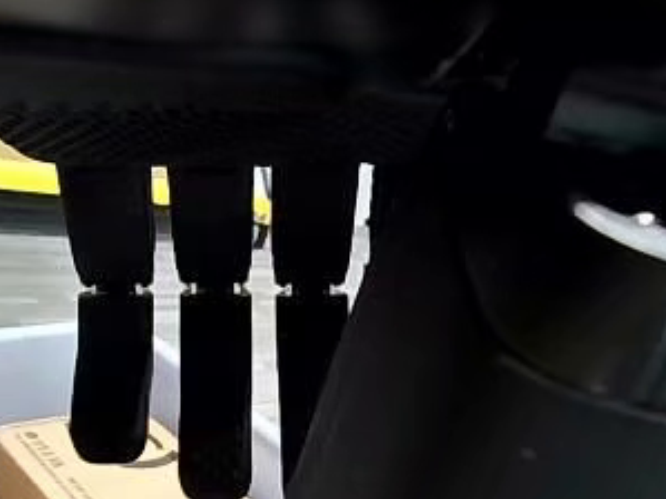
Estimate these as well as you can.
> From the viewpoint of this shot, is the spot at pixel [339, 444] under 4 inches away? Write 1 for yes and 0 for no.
1
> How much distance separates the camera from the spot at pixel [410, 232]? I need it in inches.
That's 3 inches.
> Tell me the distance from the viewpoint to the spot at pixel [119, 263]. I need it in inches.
Maybe 6 inches.
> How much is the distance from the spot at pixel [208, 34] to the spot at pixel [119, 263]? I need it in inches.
Roughly 4 inches in a straight line.
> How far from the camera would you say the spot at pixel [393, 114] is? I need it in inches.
Roughly 3 inches from the viewpoint.
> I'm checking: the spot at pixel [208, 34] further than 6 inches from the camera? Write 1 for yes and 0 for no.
0
